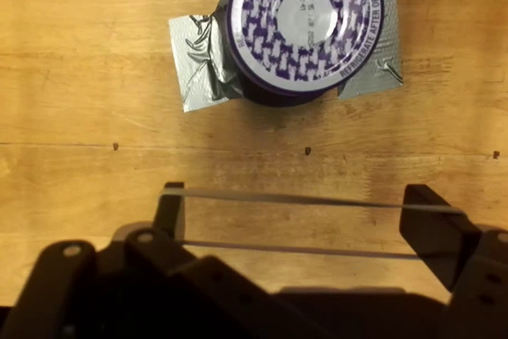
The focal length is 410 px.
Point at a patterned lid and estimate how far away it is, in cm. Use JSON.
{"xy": [306, 14], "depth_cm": 17.3}
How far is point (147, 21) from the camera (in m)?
0.311
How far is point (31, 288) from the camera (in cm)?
8.9
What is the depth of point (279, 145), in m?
0.322
